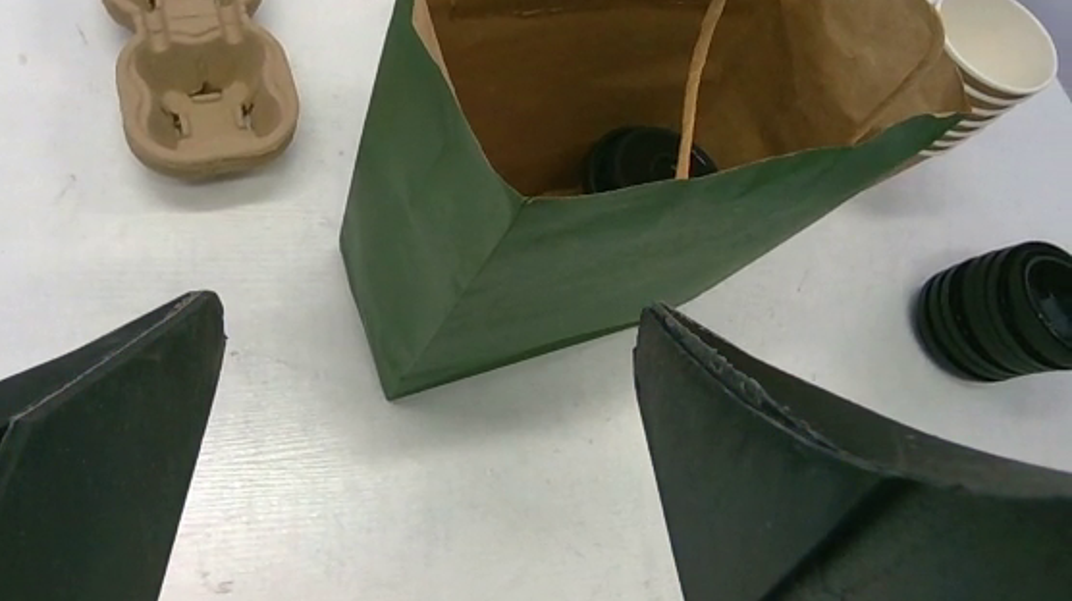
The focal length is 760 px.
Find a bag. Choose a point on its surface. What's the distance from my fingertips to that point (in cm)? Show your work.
Where the fingertips would meet: at (425, 315), depth ≈ 14.9 cm
Bag: at (538, 37), depth ≈ 36.4 cm
Forward = object depth − fingertip depth = 36.4 − 14.9 = 21.5 cm
Right of the fingertips ≈ 4.7 cm
Down from the fingertips ≈ -10.9 cm
Total distance = √(forward² + right² + down²) = √(21.5² + 4.7² + (-10.9)²) = 24.6 cm
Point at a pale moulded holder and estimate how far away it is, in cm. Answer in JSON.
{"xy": [205, 76], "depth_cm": 50.7}
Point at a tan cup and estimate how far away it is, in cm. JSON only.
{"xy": [1001, 47], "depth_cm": 50.2}
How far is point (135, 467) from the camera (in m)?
0.111
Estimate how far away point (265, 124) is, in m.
0.494
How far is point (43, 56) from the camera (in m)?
0.520
